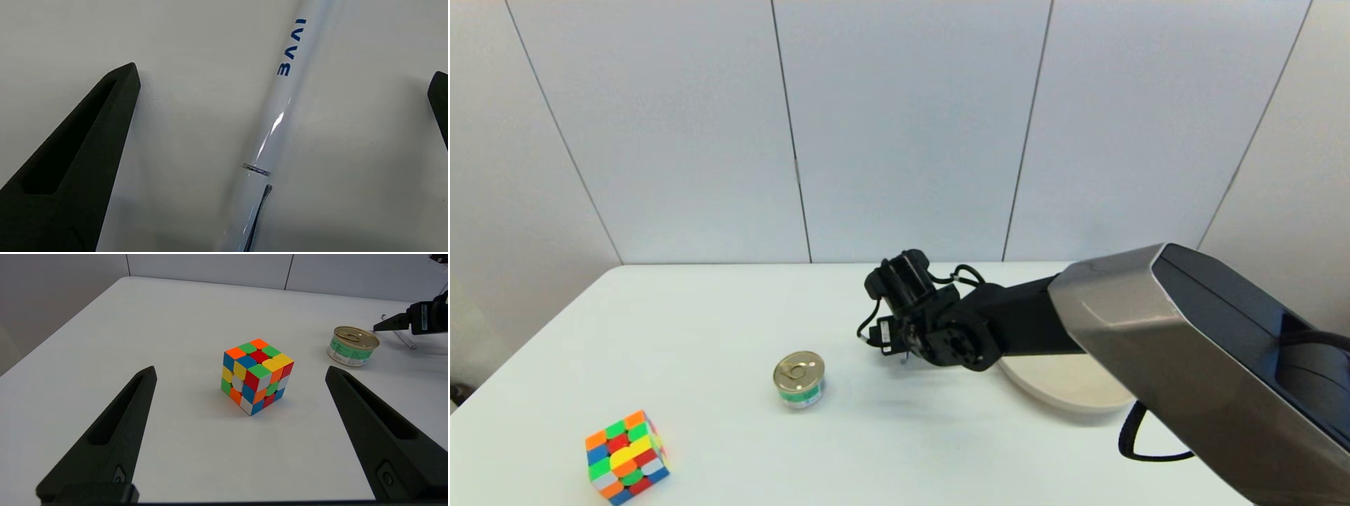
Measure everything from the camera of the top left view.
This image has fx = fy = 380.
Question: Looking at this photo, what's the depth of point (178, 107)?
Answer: Roughly 148 mm from the viewpoint.

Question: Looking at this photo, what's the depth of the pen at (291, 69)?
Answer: Roughly 140 mm from the viewpoint.

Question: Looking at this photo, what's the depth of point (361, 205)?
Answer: Roughly 144 mm from the viewpoint.

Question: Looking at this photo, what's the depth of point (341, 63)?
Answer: Roughly 148 mm from the viewpoint.

